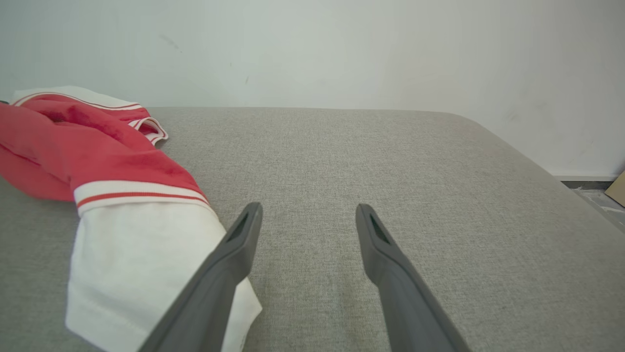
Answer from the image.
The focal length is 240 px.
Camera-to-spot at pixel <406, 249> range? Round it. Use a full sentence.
In this image, the depth of the spot at pixel <406, 249> is roughly 18 cm.
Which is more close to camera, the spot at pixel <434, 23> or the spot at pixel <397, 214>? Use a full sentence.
Of the spot at pixel <397, 214> and the spot at pixel <434, 23>, the one nearer the lens is the spot at pixel <397, 214>.
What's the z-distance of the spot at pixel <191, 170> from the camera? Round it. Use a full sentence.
Measured from the camera, the spot at pixel <191, 170> is 23 cm away.
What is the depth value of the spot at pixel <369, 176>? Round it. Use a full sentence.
The distance from the camera to the spot at pixel <369, 176> comes out to 24 cm.
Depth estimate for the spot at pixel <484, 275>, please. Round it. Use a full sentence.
From where the picture was taken, the spot at pixel <484, 275> is about 17 cm away.
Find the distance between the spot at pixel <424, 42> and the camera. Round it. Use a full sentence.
The scene depth at the spot at pixel <424, 42> is 55 cm.
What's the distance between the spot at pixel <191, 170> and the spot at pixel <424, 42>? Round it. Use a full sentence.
A straight line from the spot at pixel <191, 170> to the spot at pixel <424, 42> would be 58 cm long.
